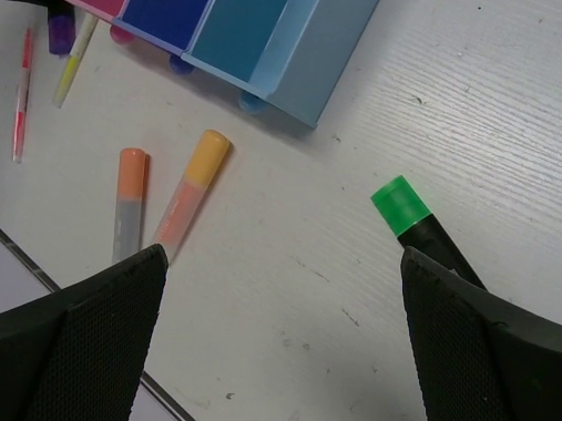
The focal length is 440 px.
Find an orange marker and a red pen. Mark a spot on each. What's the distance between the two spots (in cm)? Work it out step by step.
Orange marker: pixel (213, 147), depth ≈ 33.7 cm
Red pen: pixel (23, 90), depth ≈ 46.3 cm
Difference in the image plane ≈ 24.4 cm
Depth difference = 46.3 - 33.7 = 12.6 cm
Straight-line distance = √(difference in the image plane² + depth difference²) = √(24.4² + 12.6²) = 27.5 cm
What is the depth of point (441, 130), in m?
0.283
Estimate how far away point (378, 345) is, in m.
0.290
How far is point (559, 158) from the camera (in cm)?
25.4
